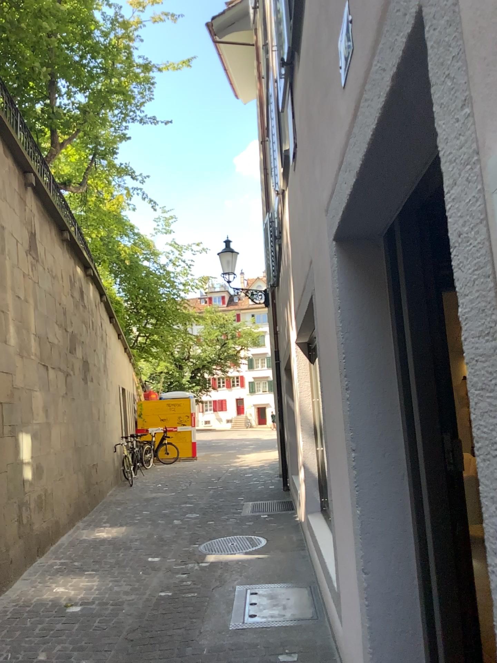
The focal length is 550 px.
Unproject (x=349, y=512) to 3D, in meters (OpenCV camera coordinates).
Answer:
(0.39, 0.71, 2.15)

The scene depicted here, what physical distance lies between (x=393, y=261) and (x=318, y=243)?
1091 millimetres

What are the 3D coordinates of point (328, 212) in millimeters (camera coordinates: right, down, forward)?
(312, -461, 2168)

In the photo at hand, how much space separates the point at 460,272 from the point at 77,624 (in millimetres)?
3988

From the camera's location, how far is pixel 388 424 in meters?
2.17

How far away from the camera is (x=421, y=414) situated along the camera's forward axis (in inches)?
75.0

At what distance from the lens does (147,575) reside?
4746 mm

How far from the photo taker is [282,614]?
375 cm

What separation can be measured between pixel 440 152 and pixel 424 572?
5.13 ft

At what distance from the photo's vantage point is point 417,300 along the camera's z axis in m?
2.02

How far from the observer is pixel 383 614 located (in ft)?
6.72

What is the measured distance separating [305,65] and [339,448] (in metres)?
1.89

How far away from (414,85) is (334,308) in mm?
1160

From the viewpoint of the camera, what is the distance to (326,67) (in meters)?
2.16

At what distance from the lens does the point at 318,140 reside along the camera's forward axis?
2660mm

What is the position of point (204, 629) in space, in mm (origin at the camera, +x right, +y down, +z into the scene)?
(-295, 1961, 3605)

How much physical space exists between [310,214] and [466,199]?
2640 mm

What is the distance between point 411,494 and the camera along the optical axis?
207 centimetres
